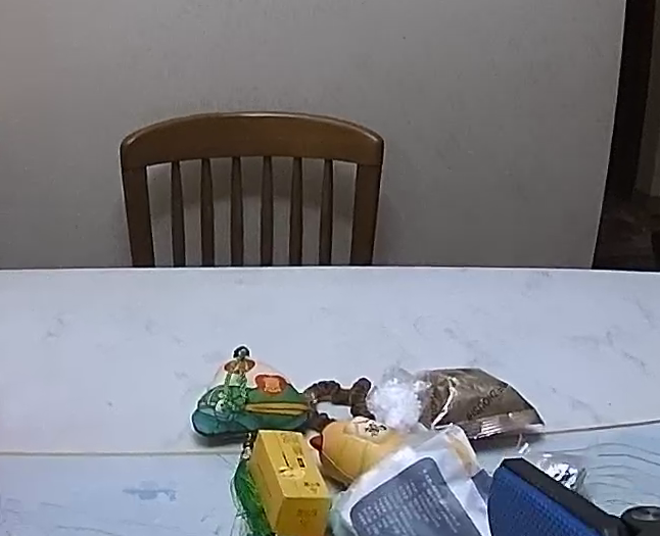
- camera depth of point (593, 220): 5.2ft.
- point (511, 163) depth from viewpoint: 4.9ft.
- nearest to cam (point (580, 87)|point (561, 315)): Point (561, 315).
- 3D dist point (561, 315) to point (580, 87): 2.9ft.
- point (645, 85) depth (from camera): 10.4ft.
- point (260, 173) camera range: 4.4ft.
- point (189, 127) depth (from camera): 4.1ft.
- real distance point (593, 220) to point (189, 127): 2.9ft.
